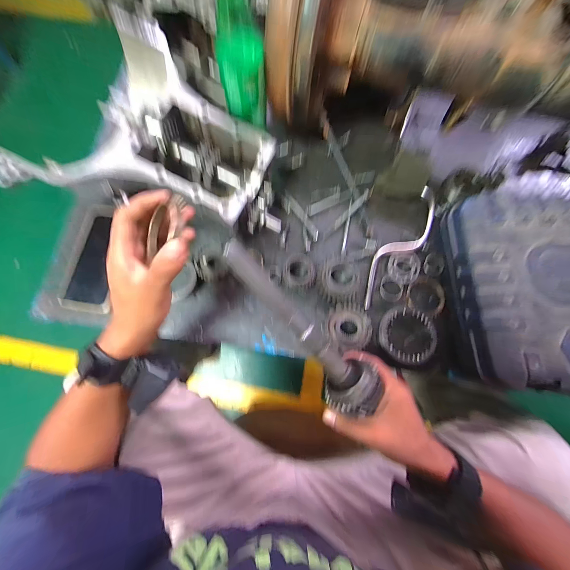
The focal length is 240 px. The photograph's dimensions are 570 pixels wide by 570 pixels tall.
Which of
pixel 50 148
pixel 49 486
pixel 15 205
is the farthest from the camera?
pixel 50 148

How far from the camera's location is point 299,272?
404 mm

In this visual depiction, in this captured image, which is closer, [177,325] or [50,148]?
[177,325]

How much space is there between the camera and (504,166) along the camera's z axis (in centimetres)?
45.3

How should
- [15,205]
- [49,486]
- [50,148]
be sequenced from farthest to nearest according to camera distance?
[50,148]
[15,205]
[49,486]

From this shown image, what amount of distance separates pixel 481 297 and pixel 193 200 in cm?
40.1

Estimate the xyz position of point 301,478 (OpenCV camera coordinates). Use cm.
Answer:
(3.1, 36.6, 46.2)

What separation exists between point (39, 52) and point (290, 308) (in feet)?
7.474

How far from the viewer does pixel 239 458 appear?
43.4 centimetres

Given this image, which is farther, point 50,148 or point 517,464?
point 50,148

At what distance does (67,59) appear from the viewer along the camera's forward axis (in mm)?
1524

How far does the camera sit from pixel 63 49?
4.895 feet

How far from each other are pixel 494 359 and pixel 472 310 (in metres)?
0.064

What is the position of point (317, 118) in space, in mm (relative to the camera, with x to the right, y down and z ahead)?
(55, -282, 413)

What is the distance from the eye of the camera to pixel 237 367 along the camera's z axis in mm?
1052

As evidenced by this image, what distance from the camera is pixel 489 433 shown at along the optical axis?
0.342 metres

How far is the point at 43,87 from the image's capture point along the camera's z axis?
1.505 m

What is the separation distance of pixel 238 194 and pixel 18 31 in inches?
84.64

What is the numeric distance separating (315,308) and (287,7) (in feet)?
1.229

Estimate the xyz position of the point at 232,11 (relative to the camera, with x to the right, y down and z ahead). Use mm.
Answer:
(-58, -301, 269)

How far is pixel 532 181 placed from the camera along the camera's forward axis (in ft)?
1.493

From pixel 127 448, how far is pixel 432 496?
367 mm

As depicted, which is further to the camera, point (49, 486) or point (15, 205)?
point (15, 205)
